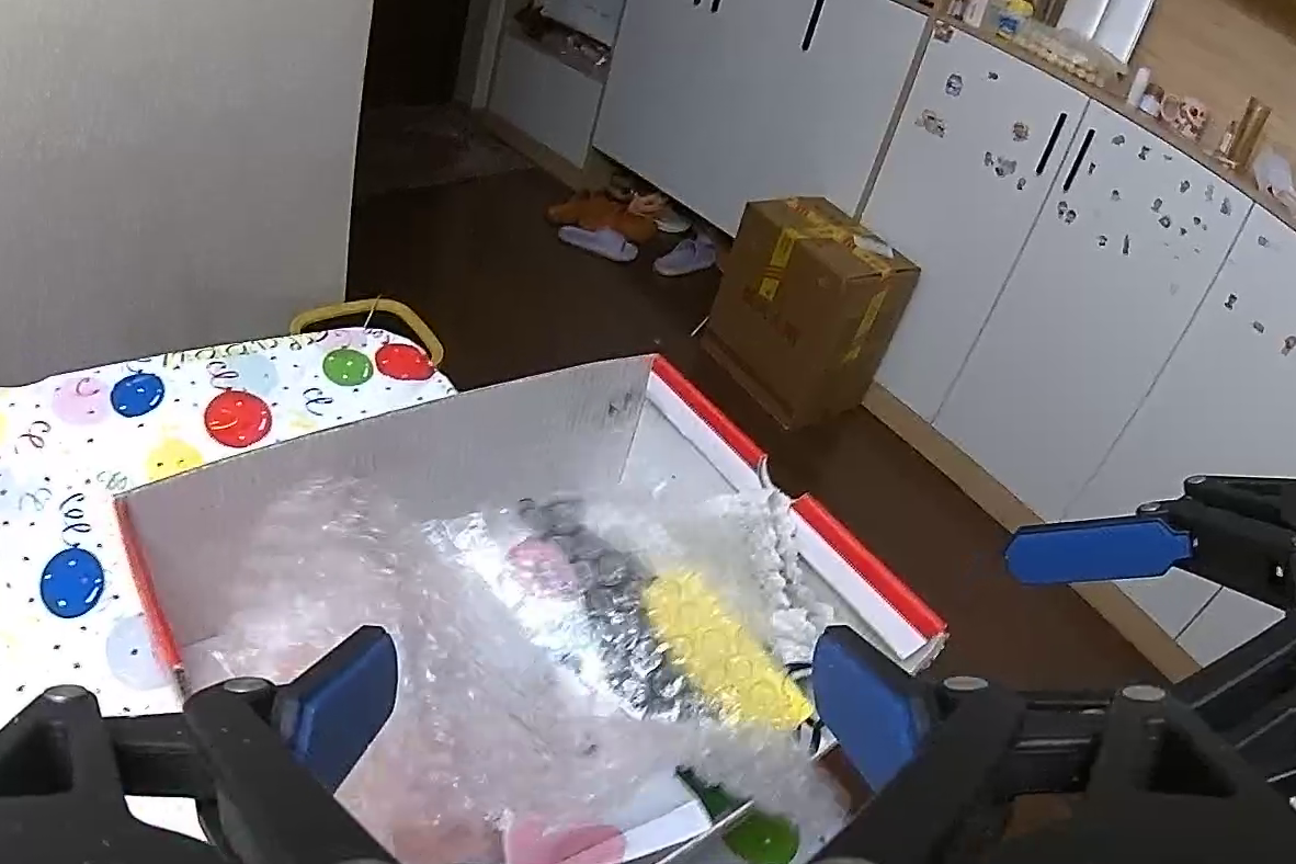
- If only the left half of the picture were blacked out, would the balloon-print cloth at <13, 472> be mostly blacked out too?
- yes
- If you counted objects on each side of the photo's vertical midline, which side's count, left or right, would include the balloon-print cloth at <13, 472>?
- left
